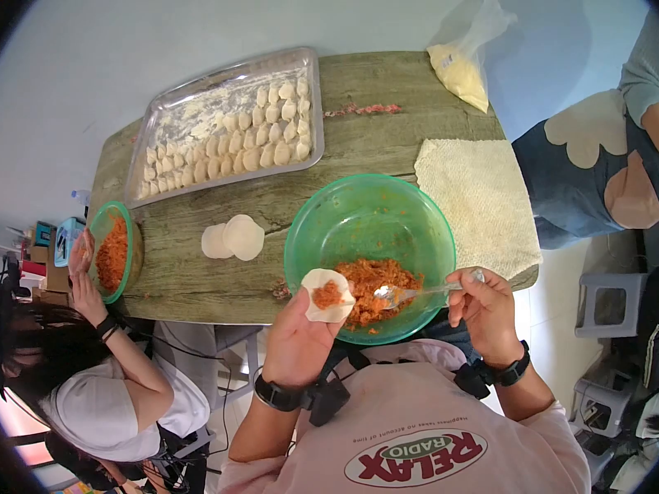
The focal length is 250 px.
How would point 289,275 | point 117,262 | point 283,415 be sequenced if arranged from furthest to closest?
point 117,262 > point 289,275 > point 283,415

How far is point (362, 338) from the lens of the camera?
1.055ft

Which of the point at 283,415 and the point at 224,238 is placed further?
the point at 224,238

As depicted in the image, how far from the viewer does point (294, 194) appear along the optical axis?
17.51 inches

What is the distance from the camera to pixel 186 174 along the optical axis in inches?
17.87

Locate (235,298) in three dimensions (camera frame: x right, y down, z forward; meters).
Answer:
(-0.172, 0.093, 0.432)

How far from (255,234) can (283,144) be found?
0.574 ft

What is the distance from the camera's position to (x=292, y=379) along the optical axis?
249mm

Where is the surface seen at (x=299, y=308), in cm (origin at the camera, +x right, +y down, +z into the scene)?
(-3.3, 6.7, 27.0)

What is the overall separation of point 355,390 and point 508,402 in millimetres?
232

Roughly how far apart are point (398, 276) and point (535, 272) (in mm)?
284

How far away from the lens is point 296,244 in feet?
1.167

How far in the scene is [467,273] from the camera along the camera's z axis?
27.0 cm

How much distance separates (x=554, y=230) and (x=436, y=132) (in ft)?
1.999

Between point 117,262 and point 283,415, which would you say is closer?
point 283,415

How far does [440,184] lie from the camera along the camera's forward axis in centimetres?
40.2

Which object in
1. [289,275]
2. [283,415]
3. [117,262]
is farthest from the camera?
[117,262]

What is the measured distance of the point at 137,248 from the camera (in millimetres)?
438

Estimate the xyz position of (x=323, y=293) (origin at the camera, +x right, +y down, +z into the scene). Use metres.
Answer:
(-0.008, 0.056, 0.302)

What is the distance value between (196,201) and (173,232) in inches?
3.41

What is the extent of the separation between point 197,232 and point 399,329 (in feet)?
1.346

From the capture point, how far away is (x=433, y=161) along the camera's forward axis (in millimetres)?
411

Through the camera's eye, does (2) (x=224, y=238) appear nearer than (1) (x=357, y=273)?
No
